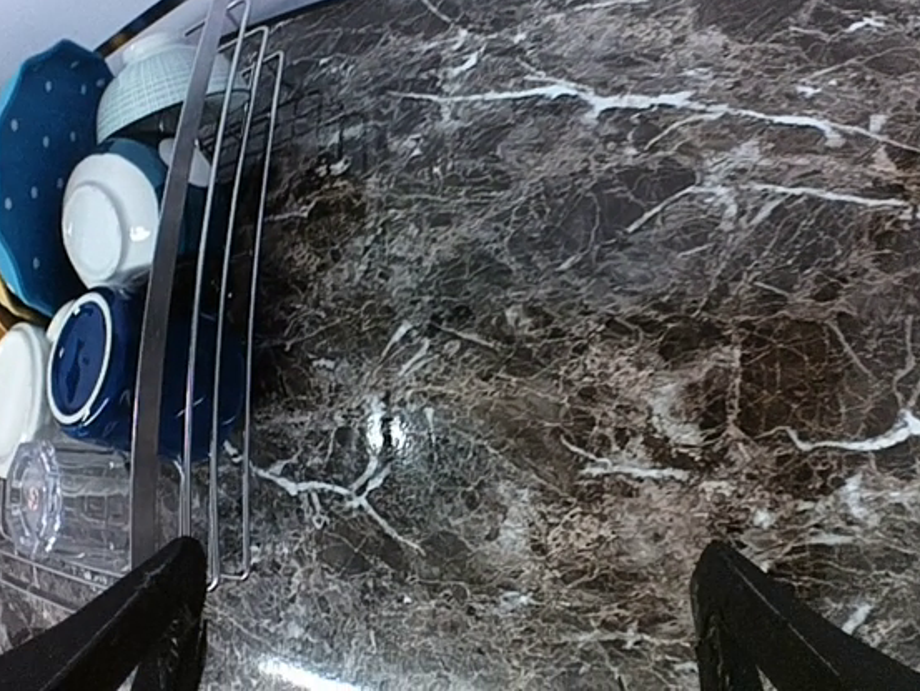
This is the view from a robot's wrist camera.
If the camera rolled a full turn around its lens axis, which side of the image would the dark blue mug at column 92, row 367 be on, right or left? left
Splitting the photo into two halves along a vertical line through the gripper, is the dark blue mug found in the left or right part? left
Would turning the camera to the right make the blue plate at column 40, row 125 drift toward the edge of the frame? yes
